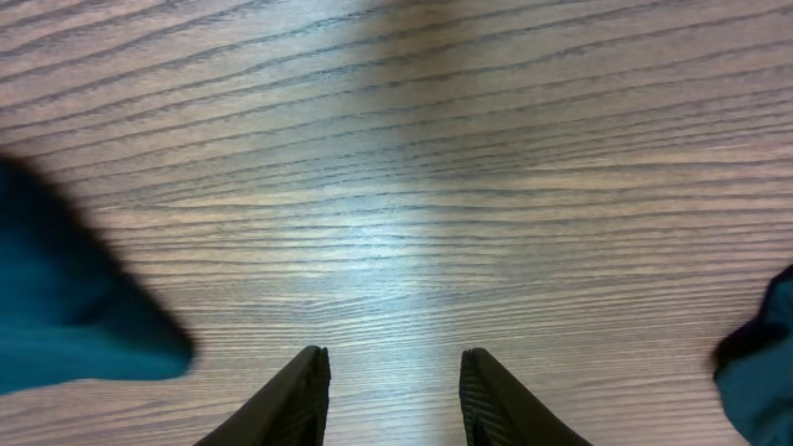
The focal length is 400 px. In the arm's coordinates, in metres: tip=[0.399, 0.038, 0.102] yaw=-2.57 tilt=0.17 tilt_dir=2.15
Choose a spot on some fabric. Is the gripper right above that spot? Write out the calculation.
Fabric: pixel (87, 328)
Going straight down, the gripper lands at: (394, 164)
Offset right in the picture: about -0.174 m
Offset up in the picture: about -0.097 m
Picture right, in the arm's axes = (cos(yaw), sin(yaw)) = (cos(-2.57), sin(-2.57)) = (-0.841, -0.541)
Picture up, in the arm's axes = (-sin(yaw), cos(yaw)) = (0.541, -0.841)
Move = offset right * picture right + offset up * picture up = -0.174 * (-0.841, -0.541) + (-0.097) * (0.541, -0.841) = (0.094, 0.176) m
Goal = tip + move = (0.399, 0.038) + (0.094, 0.176) = (0.493, 0.214) m
Distance to move = sqrt(0.094^2 + 0.176^2) = 0.200 m
Lined up (within 0.02 m)? 0.200 >= 0.02, so no
